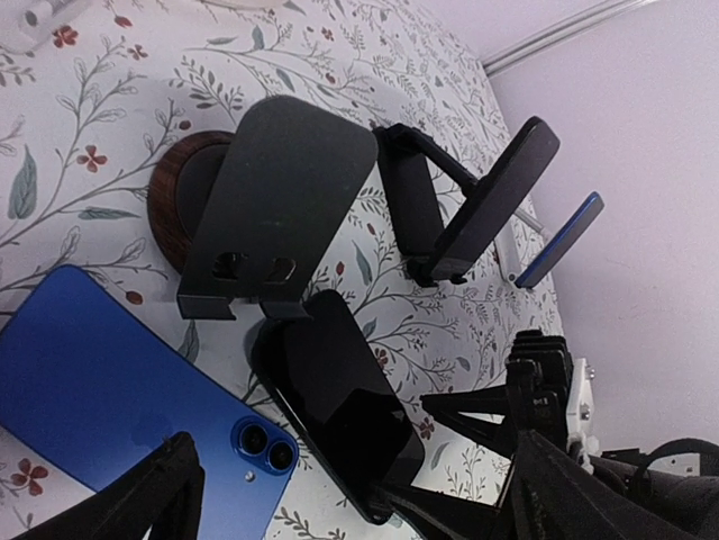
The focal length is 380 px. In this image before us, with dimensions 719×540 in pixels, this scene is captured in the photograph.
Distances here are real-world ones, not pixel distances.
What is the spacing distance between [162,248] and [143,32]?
137 mm

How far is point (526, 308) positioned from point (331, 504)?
0.393 meters

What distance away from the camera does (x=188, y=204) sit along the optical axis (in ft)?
0.554

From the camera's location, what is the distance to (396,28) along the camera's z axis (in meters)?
0.433

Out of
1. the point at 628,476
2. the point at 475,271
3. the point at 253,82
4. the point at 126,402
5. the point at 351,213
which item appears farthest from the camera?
the point at 475,271

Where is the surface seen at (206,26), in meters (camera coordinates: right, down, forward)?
(-0.101, -0.161, 0.211)

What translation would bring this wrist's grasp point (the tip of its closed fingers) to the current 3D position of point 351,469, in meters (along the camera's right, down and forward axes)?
(-0.003, 0.067, 0.107)

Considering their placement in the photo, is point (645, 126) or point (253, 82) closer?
point (253, 82)

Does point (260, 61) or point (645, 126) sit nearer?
point (260, 61)

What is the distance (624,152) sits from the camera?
571mm

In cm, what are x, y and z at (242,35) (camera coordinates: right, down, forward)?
(-8.2, -16.4, 23.4)

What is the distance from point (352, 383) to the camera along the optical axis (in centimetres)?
22.0

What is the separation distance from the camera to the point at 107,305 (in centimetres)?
13.4

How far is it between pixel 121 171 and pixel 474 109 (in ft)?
1.769

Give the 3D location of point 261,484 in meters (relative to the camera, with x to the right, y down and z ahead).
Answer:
(-0.045, 0.105, 0.160)

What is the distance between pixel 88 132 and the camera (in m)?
0.145

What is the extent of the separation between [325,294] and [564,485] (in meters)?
0.172

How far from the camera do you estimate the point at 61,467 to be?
10.1cm

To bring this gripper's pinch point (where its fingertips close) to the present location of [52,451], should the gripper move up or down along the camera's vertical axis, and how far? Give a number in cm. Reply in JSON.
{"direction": "down", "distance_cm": 1.8}

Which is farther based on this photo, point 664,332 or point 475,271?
point 664,332

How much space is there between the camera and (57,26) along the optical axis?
0.135 m

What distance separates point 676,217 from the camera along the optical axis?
50.9 cm

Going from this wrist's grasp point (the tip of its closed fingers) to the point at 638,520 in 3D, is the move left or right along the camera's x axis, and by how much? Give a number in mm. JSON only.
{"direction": "right", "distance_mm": 53}

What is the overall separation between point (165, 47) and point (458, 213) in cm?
22.2

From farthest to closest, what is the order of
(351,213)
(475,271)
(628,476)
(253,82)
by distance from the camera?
(475,271), (351,213), (253,82), (628,476)

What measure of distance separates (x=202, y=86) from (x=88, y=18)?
85 mm

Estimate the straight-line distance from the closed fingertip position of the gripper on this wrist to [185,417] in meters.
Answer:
0.091
